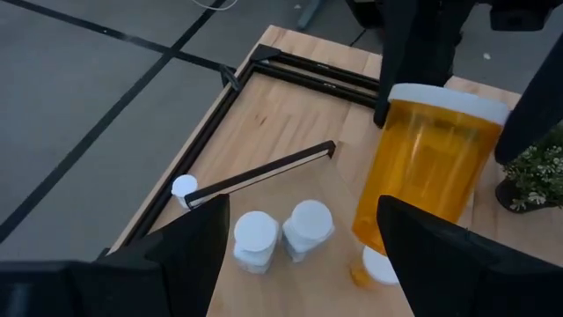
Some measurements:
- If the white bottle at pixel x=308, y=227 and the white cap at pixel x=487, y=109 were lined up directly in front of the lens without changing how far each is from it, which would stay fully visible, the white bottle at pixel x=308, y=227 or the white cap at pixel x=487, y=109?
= the white cap
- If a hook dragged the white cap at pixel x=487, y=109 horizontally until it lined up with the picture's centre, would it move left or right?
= left
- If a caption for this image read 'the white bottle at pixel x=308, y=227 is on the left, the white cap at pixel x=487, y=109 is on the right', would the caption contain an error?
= no
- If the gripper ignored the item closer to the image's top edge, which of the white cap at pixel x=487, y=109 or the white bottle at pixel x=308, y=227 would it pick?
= the white bottle
